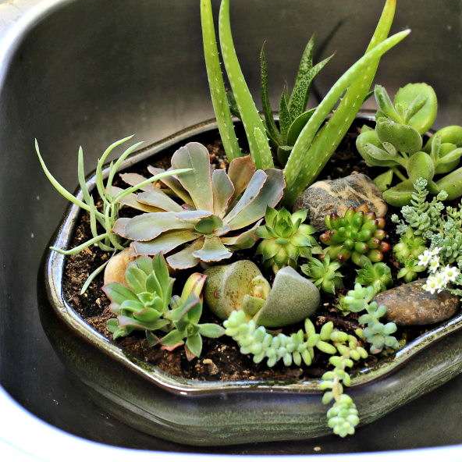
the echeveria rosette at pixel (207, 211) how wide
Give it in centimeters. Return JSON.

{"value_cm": 10.1}

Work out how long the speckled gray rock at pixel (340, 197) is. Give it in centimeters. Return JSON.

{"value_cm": 5.5}

